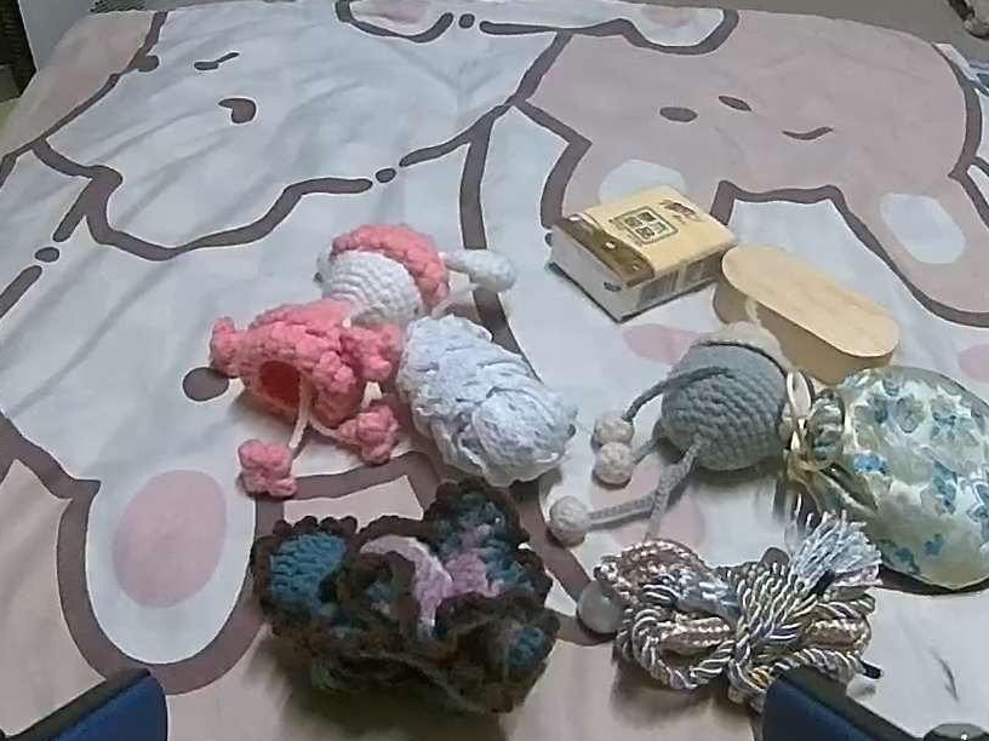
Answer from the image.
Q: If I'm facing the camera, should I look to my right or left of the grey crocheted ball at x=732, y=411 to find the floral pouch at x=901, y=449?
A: Left.
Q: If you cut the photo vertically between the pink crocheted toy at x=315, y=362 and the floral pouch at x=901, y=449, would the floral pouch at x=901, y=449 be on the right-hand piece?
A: Yes.
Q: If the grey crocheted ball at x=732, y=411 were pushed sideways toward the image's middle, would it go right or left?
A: Left.
